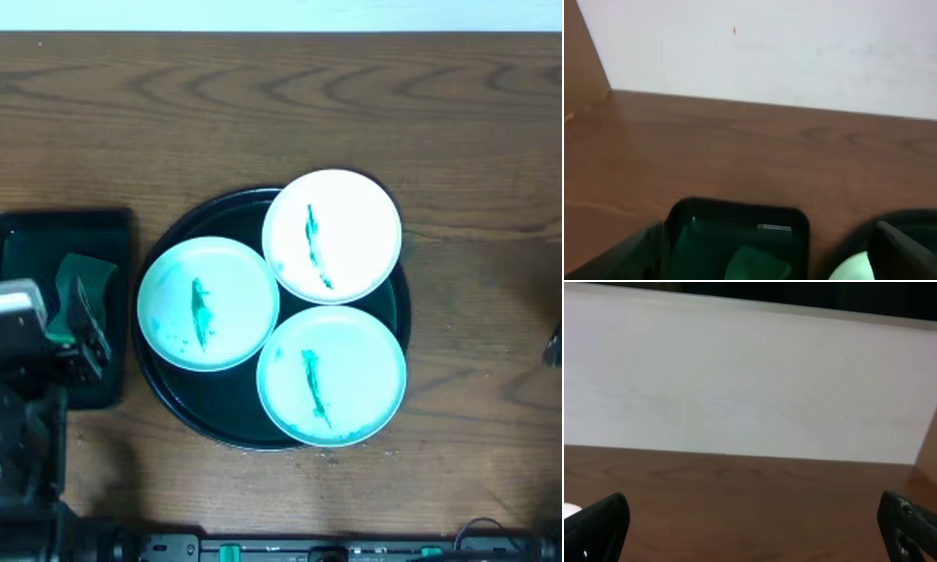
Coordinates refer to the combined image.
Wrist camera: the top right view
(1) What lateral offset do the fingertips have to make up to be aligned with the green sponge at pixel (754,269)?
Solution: Relative to the jaws, the side-to-side position of the green sponge at pixel (754,269) is 0.6 in left.
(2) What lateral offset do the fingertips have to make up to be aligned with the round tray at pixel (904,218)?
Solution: Relative to the jaws, the side-to-side position of the round tray at pixel (904,218) is 7.6 in right.
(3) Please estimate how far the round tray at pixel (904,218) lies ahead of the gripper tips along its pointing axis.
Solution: Only counting the approach direction, the round tray at pixel (904,218) is forward of the fingertip plane by 9.1 in.
